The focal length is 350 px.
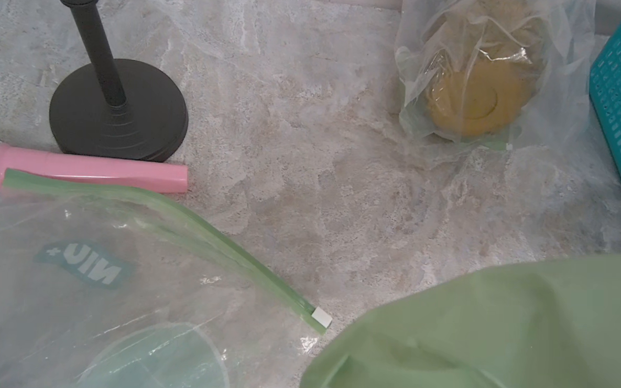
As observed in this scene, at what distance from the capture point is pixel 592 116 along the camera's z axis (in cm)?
45.9

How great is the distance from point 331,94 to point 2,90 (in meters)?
0.30

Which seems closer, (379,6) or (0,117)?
(0,117)

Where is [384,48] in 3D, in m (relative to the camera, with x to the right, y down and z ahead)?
(0.087, -0.160, 0.430)

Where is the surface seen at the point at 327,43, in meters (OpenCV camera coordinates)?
(0.019, -0.159, 0.412)

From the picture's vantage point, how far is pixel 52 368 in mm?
222

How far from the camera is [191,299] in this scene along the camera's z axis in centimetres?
25.9

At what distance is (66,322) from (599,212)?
1.679 ft

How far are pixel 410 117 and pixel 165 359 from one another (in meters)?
0.28

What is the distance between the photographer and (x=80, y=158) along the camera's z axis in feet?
0.87

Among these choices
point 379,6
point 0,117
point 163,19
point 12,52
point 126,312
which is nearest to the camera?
point 126,312

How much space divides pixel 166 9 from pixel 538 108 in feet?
1.24

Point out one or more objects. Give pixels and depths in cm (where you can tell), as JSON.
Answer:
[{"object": "microphone stand", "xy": [118, 110], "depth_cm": 30.0}, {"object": "bag", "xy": [550, 378]}, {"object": "pink microphone", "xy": [60, 171], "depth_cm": 25.4}]

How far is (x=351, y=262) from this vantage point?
300mm

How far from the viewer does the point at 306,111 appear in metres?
0.36

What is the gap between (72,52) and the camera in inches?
13.20

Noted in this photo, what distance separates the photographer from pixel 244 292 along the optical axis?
0.884ft
